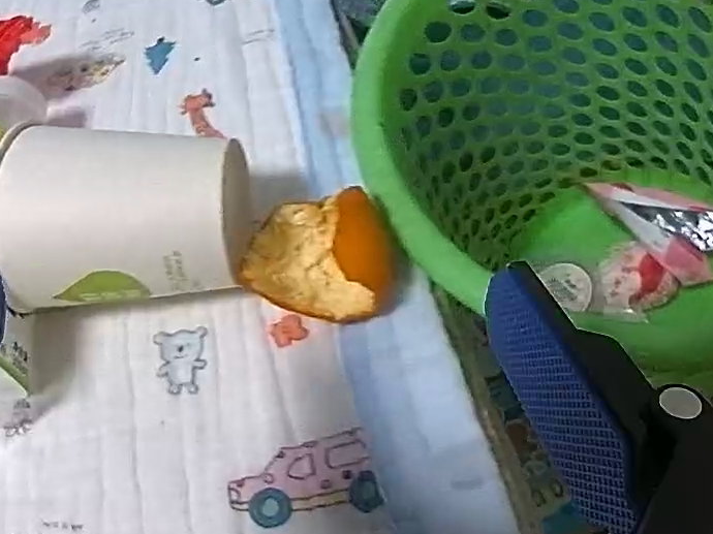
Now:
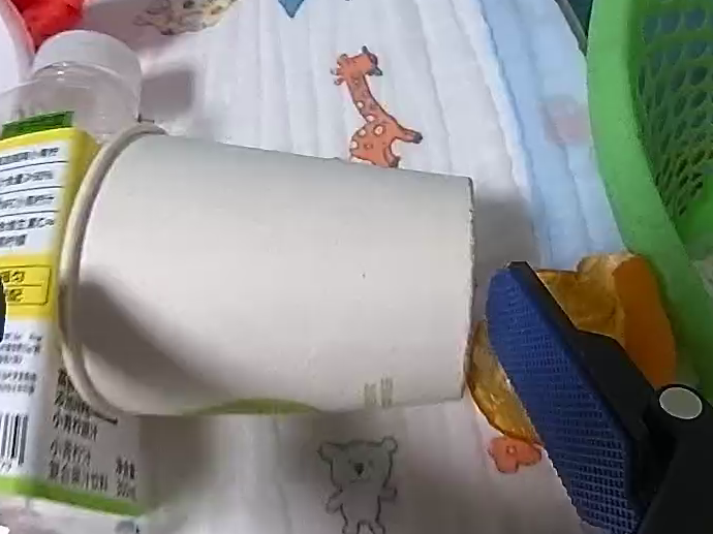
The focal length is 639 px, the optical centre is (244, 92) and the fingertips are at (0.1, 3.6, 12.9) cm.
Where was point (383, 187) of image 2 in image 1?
[176, 140]
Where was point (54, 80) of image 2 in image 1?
out of view
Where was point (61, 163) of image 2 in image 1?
out of view
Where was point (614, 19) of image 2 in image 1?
[376, 51]
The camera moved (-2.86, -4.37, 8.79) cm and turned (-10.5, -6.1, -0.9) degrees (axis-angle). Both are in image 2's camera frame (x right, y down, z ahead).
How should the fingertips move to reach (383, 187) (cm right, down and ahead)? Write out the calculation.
Same point in image 1: (176, 140)
Lens distortion: small
With the camera's turn undone = (176, 140) rotated by (10.5, 6.1, 0.9) degrees = (245, 22)
Shift in y = 22 - 187 = -165 px
Pixels from centre = 22 - 92 = -70 px
Depth = (focal length * move down - pixels from centre * move ahead) / shift = (639 * (-4.37) - (-70) * 8.79) / (-165) = (-2792.43 - (-615.3)) / (-165) = -2177.13 / (-165) = 13.2 cm
Right of the camera = (x - centre x) * depth / focal length = (383 - 244) * 13.2 / 639 = 2.9 cm
Down from the camera = (y - centre y) * depth / focal length = (187 - 92) * 13.2 / 639 = 2.0 cm
Offset = (right, down, depth) - fingertips = (2.9, 2.0, 13.2) - (0.1, 3.6, 12.9) = (2.8, -1.6, 0.3) cm
Is that point where the fingertips would close? maybe
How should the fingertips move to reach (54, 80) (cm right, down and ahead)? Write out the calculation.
Same point in image 1: out of view, so can't triangulate
Depth by eye ≈ 18.7 cm
Right of the camera ≈ -5.8 cm
Down from the camera ≈ -0.4 cm
Offset = (right, down, depth) - fingertips = (-5.8, -0.4, 18.7) - (0.1, 3.6, 12.9) = (-5.9, -4.0, 5.8) cm
Is that point where the fingertips would close? no
